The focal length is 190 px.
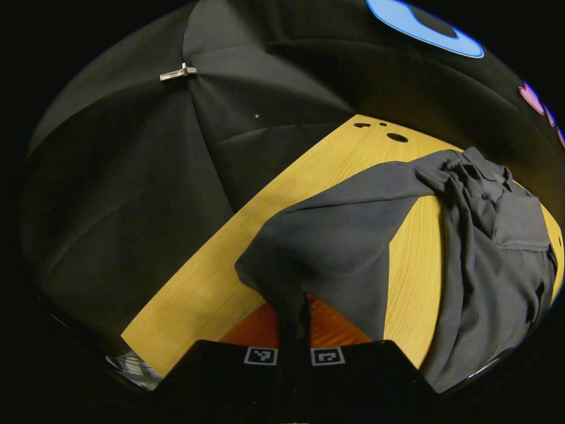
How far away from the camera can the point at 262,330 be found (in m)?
0.091

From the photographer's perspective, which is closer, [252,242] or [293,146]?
[252,242]

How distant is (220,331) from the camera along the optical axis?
0.119m

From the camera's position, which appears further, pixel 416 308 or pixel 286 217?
pixel 286 217

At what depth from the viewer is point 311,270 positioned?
0.505 feet

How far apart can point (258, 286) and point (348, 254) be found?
8.6cm

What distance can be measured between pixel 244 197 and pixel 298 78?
1.554ft

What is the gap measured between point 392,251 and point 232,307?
6.42 inches

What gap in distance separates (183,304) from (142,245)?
0.473m

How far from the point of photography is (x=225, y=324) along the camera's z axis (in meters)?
0.124

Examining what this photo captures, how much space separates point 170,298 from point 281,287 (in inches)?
4.37

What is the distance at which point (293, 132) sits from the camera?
0.529 metres

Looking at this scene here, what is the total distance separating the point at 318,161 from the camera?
0.293 m

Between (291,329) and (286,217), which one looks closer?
(291,329)

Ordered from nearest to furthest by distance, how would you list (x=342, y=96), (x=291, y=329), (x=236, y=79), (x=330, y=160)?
(x=291, y=329) → (x=330, y=160) → (x=236, y=79) → (x=342, y=96)

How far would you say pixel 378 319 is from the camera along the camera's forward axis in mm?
112

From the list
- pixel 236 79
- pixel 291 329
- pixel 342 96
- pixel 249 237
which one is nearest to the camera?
pixel 291 329

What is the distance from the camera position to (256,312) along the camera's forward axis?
0.371 feet

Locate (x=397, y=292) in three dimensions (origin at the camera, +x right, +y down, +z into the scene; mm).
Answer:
(102, 83, 131)

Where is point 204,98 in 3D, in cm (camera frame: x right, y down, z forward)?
(-21.7, -34.7, 39.0)

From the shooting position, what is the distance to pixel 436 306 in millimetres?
110

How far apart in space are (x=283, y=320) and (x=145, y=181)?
1.649 ft

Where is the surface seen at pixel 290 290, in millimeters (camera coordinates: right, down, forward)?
(6, 72, 140)
